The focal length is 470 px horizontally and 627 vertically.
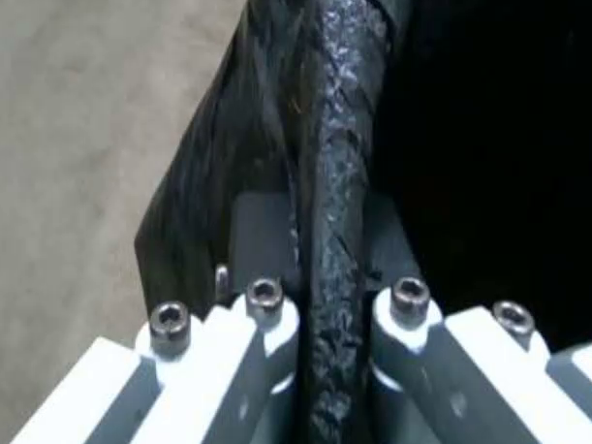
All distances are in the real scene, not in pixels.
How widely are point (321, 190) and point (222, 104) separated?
0.060 meters

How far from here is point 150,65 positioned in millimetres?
813

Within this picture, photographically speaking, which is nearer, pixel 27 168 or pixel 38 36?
pixel 27 168

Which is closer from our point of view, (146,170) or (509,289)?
(509,289)

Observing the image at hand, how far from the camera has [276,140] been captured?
12.0 cm

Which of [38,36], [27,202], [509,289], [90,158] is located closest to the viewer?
[509,289]

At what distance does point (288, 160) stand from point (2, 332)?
49.0 centimetres

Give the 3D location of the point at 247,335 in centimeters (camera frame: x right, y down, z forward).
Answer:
(-0.8, 1.4, 7.9)

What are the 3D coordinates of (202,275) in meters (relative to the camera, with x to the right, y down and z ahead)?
(-0.031, 0.013, 0.154)

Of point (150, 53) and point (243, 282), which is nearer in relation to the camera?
point (243, 282)

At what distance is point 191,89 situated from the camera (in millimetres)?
812

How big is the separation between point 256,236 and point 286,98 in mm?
30

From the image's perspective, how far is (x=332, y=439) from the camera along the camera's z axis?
0.086 meters

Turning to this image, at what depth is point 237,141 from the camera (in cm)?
13.4

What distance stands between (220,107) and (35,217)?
0.522 meters

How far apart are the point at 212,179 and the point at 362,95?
0.061 meters

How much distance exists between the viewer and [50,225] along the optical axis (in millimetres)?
572

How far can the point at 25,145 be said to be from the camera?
623mm

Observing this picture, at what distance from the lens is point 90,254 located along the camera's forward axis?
570 millimetres

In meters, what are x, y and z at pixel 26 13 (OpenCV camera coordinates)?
(-0.468, -0.272, 0.776)

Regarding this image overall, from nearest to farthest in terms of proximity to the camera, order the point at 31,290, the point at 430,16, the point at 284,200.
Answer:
the point at 284,200 < the point at 430,16 < the point at 31,290

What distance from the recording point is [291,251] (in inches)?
3.94

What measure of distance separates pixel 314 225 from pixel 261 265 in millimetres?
12
